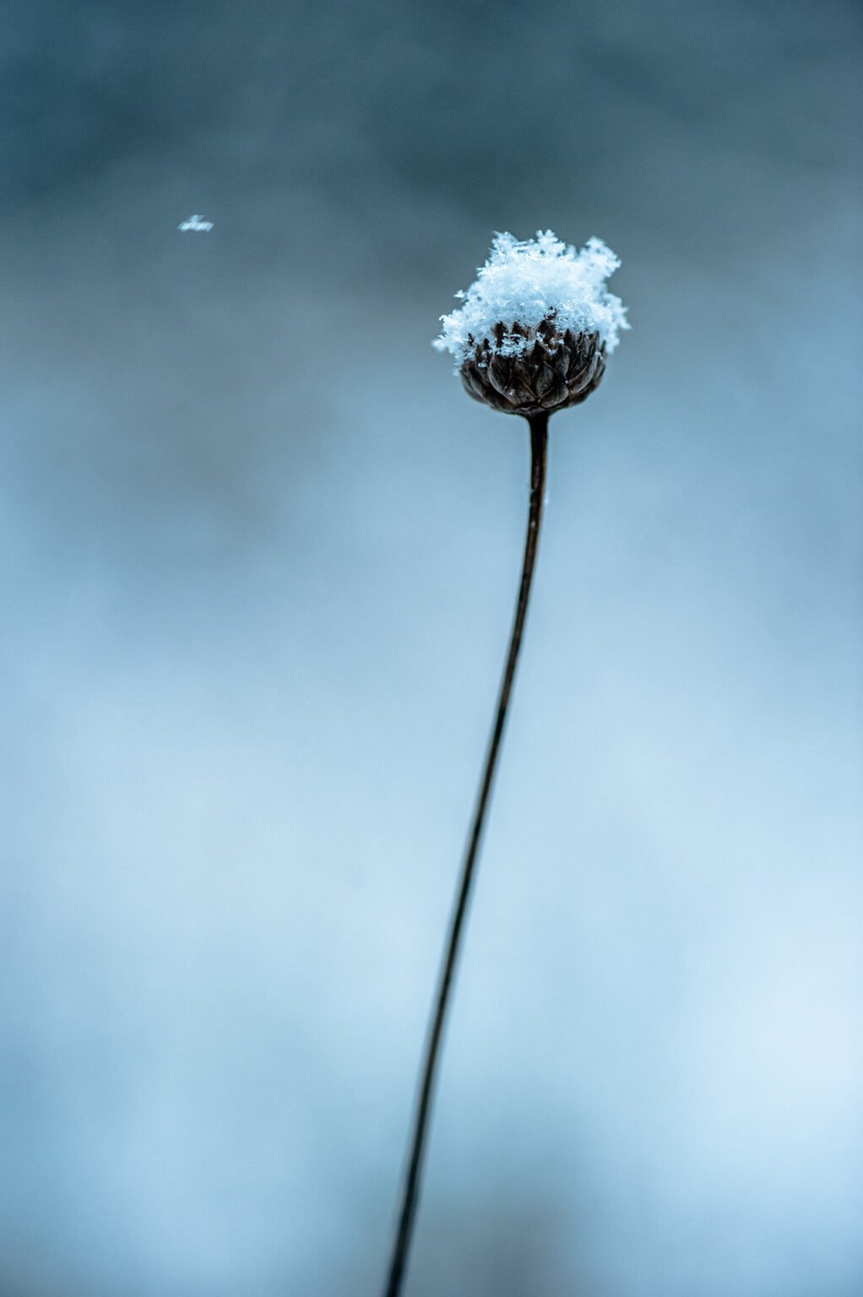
Could you estimate how far the brown seed pod seen at (534, 368) is from the camera? Answer: Looks like 0.105 m.
Estimate the physical length of the brown seed pod seen at (534, 368) from the picture. Answer: I'd guess 0.013 m.
